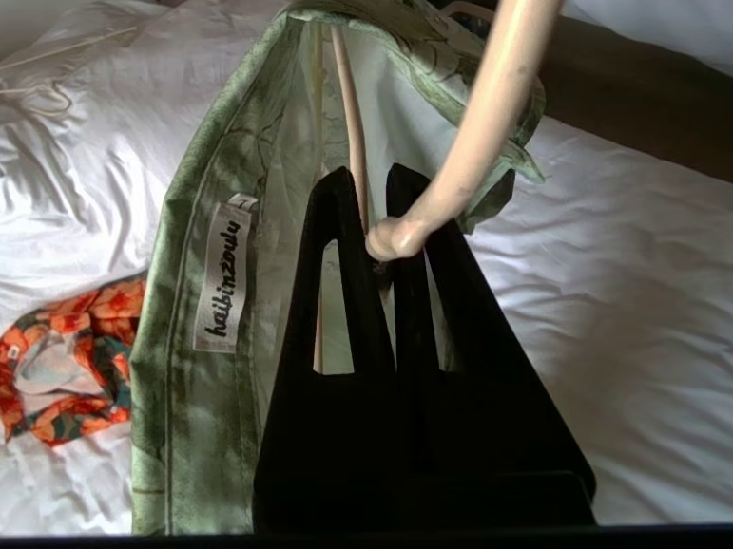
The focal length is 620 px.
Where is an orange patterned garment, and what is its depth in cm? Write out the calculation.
Pixel: (53, 369)
Edge pixels: (52, 304), (96, 431)
Size in the image = sqrt((96 - 52)**2 + (431 - 304)**2) = 134 px
Actual size ~ 22.8 cm
Distance from the camera = focal length * actual size / size in the image = 620 * 22.8 / 134 = 105.5 cm
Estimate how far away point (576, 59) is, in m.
1.866
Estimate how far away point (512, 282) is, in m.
0.891
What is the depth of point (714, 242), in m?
0.810
